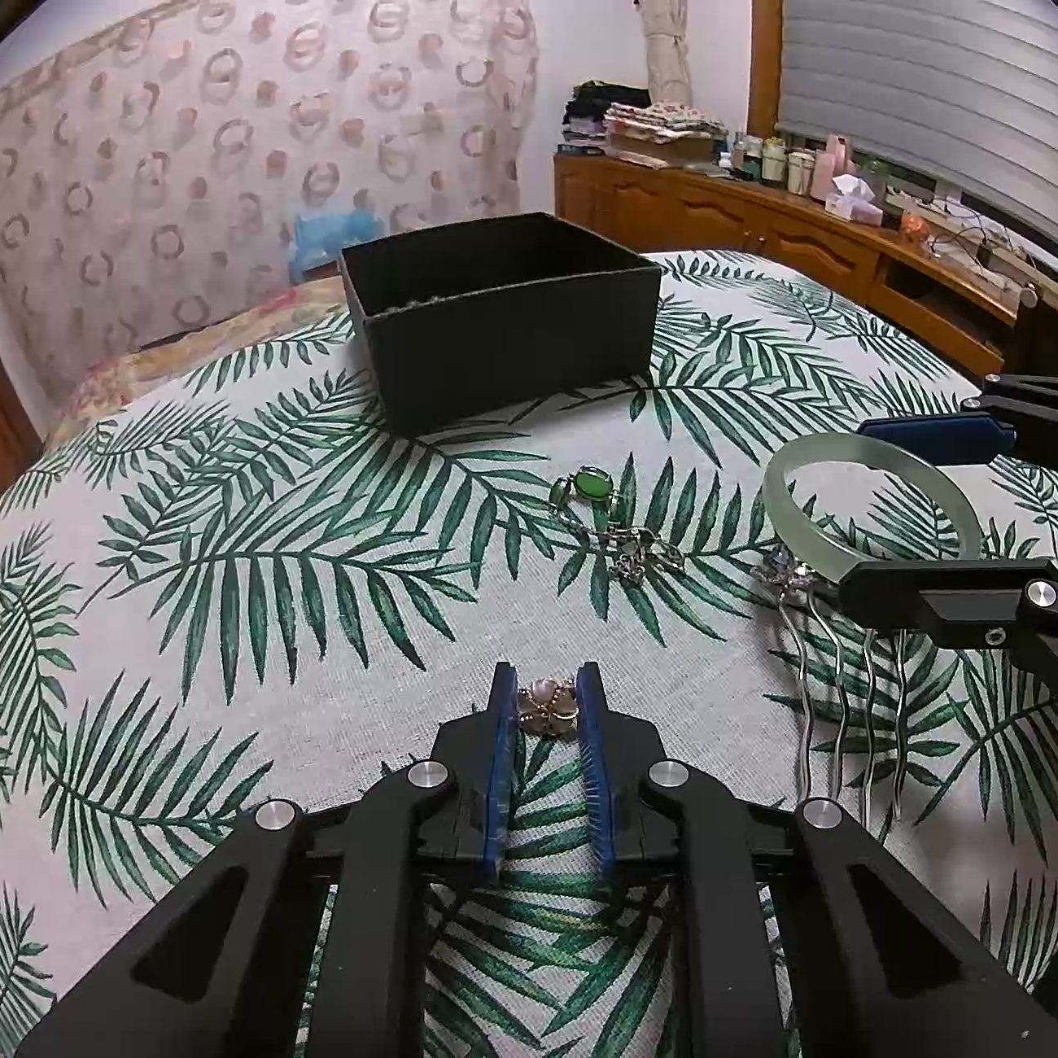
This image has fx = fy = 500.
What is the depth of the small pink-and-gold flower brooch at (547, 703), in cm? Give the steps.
Real size ≈ 1.5 cm
Edge pixels: (546, 736), (548, 678)
Size in the image = √((548 − 546)² + (736 − 678)²) = 58 px
Depth = focal length × real size / size in the image = 500 × 1.5 / 58 = 12.9 cm
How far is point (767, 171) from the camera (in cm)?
122.2
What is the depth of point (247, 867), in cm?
4.9
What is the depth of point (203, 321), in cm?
147.7
